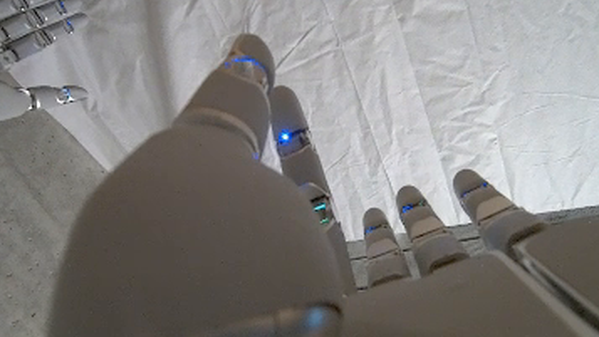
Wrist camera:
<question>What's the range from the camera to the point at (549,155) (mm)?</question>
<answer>756 millimetres</answer>
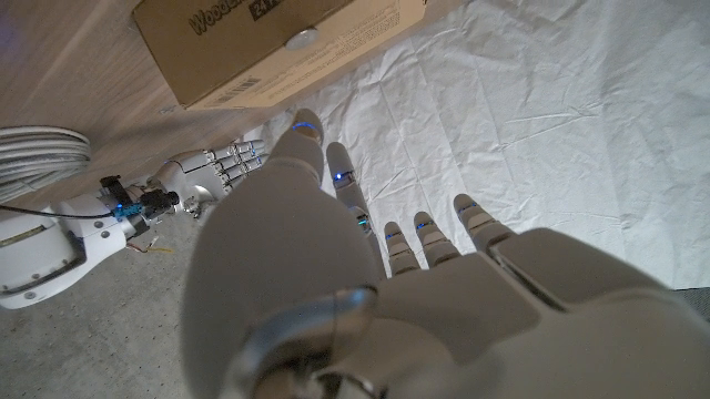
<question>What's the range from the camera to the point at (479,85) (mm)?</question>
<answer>622 millimetres</answer>
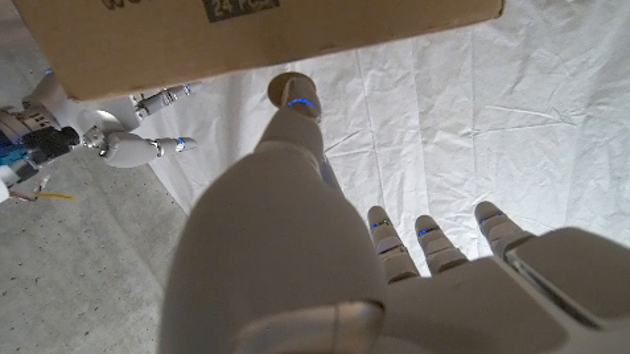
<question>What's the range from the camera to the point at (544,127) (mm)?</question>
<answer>607 millimetres</answer>
